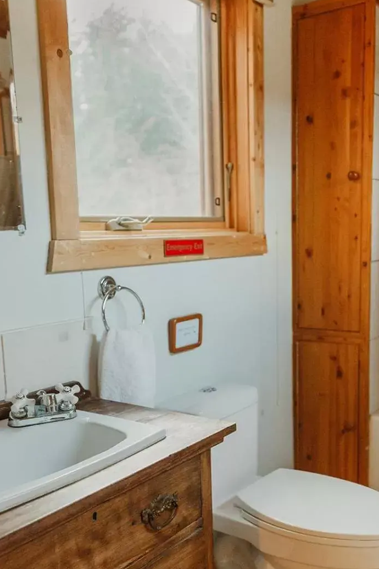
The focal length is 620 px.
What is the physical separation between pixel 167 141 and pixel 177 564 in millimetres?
1353

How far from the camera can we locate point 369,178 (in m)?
2.32

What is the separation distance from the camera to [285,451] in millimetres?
2463

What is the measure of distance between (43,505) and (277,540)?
2.87 feet

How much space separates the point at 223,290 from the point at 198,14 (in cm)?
95

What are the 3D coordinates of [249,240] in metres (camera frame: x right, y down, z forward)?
(0.21, -0.15, 2.21)

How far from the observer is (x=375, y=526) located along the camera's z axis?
1560 mm

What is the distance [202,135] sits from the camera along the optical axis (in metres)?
2.26

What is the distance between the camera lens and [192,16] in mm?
2199

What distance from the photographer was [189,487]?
4.18 ft

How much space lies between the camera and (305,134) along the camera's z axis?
2.45m

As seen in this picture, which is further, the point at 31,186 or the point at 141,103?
the point at 141,103

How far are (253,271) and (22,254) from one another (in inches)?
39.2

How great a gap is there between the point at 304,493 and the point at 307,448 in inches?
30.4

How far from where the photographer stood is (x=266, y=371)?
7.71 feet

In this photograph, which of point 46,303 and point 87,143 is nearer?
point 46,303

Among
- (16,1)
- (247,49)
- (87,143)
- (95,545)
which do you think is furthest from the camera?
(247,49)

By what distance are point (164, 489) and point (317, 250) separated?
1.46 m

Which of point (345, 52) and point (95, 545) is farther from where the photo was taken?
point (345, 52)

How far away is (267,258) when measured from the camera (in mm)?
2339

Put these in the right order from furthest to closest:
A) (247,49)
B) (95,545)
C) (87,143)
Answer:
1. (247,49)
2. (87,143)
3. (95,545)

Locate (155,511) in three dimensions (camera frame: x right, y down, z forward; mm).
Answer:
(-66, 439, 1178)

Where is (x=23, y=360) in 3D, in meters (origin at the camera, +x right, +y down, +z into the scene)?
(-0.40, 0.18, 1.47)
